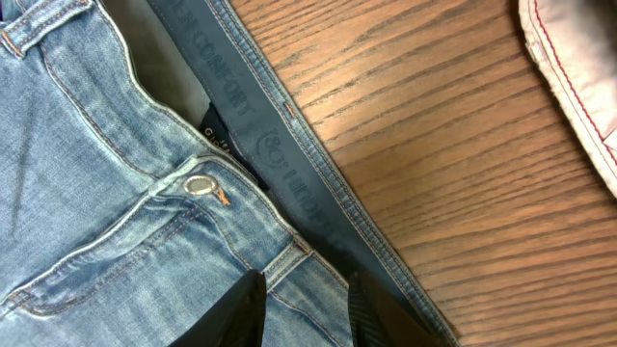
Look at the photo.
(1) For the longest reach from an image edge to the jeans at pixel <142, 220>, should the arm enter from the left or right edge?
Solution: right
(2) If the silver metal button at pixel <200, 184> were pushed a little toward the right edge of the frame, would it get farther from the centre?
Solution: no
